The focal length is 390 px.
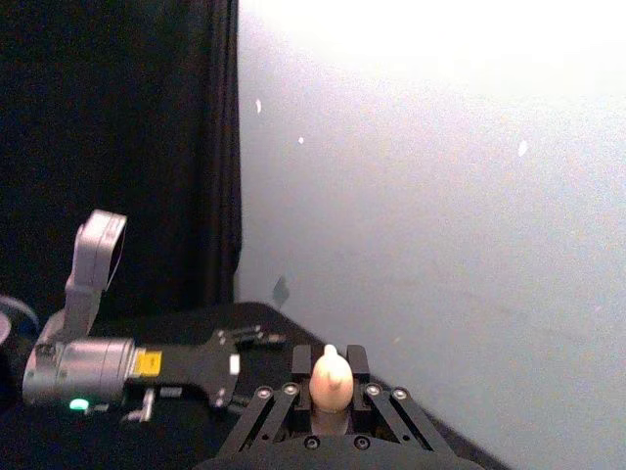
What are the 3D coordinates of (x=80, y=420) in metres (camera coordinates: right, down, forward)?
(-0.282, 0.227, 0.467)

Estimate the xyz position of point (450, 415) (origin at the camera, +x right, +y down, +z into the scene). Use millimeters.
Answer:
(187, 241, 511)

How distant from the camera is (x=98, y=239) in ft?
0.83

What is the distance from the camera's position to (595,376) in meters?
0.37

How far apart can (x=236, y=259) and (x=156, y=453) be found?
2.068 ft

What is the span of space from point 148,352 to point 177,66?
2.508ft

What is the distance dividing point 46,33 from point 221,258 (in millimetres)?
599

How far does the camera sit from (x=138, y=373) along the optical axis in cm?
33.6

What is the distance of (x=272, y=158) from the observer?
85.5cm

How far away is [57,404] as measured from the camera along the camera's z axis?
321 mm

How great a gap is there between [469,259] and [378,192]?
0.18 metres

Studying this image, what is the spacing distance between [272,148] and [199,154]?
228mm

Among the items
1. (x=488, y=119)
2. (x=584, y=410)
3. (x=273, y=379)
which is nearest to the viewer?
(x=584, y=410)

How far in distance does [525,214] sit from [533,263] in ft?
0.18

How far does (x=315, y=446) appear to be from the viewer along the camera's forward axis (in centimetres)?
9.6

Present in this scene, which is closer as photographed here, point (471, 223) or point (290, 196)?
point (471, 223)

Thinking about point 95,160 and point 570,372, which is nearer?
point 570,372

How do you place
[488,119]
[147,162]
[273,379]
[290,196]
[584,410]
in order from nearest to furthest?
[584,410] < [488,119] < [273,379] < [290,196] < [147,162]

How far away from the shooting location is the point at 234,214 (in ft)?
3.26

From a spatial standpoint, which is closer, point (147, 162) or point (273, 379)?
point (273, 379)

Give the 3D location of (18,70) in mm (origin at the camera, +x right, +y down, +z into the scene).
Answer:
(-572, -323, 747)

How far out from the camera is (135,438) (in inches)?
17.56

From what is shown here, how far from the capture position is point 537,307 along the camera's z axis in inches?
16.29
